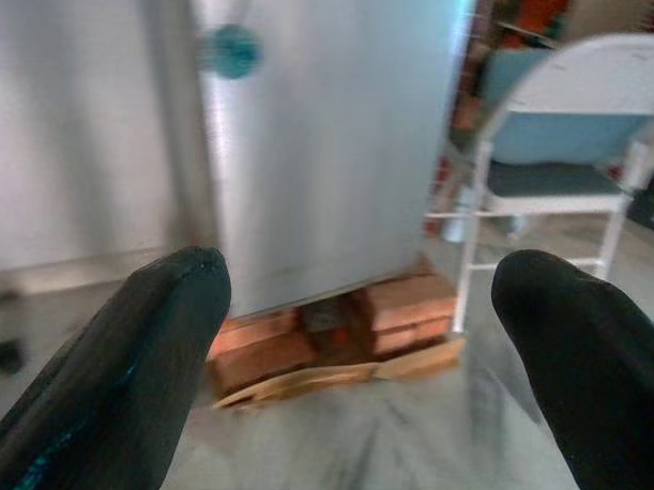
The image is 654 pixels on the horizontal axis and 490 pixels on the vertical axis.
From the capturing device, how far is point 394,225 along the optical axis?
0.900 metres

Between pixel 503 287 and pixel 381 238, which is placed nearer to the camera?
pixel 503 287

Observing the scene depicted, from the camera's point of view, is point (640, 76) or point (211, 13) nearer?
point (211, 13)

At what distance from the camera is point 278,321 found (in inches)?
38.60

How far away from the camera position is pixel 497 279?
0.367 feet

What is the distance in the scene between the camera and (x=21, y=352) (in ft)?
3.349

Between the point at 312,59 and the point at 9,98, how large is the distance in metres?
0.721

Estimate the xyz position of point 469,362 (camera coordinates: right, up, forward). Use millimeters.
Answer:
(349, -287, 1057)

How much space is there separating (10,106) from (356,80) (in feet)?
2.525

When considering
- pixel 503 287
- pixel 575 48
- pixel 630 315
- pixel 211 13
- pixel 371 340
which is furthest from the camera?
pixel 371 340

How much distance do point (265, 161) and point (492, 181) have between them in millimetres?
577

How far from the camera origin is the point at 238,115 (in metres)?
0.633

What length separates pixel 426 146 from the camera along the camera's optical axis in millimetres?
836

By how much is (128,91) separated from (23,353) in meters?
0.654

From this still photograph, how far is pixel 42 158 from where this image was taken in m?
1.017

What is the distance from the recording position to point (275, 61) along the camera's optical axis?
0.612 metres

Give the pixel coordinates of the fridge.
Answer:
(321, 138)

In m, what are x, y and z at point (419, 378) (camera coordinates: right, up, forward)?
(0.215, -0.310, 1.008)
